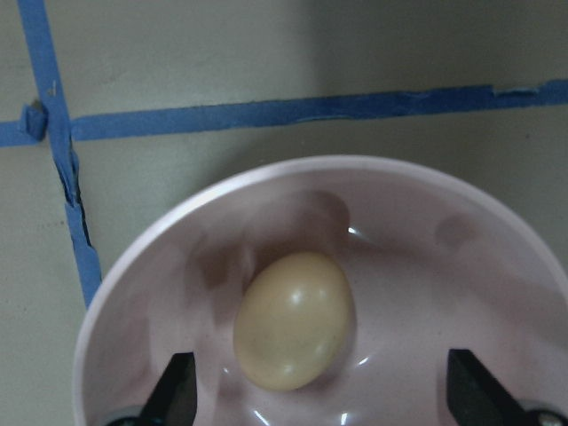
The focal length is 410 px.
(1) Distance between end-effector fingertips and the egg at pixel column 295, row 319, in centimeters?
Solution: 2.6cm.
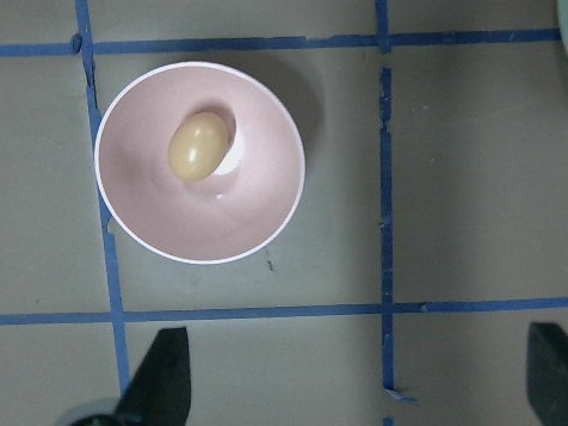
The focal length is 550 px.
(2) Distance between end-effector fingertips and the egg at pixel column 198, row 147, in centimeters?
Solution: 28.2cm.
